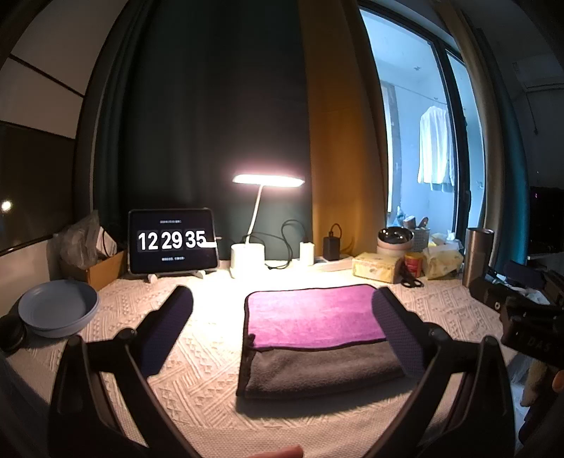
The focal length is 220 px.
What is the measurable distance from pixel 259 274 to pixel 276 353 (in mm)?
329

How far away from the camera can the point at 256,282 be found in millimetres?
518

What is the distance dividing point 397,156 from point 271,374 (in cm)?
262.7

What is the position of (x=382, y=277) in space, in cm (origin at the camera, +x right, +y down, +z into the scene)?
(26.3, 12.7, 49.8)

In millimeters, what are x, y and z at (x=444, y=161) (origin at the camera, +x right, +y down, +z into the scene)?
(1463, -588, 1443)

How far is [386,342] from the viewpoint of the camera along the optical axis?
10.12 inches

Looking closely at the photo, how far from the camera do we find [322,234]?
682 mm

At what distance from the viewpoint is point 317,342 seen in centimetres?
28.3

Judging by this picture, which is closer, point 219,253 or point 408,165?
point 219,253

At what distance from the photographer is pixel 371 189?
2.071 feet

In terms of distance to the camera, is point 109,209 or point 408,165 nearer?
point 109,209

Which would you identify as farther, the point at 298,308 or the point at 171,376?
the point at 298,308

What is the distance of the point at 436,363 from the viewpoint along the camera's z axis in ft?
0.151

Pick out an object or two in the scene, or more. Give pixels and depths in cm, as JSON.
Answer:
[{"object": "white woven tablecloth", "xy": [197, 356], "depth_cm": 24.1}, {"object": "towel", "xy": [314, 338], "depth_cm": 29.3}]

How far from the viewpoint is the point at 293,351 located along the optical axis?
0.254 m

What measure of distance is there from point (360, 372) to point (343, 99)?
69.4 cm

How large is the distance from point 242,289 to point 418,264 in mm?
464

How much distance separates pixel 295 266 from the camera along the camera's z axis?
2.009ft
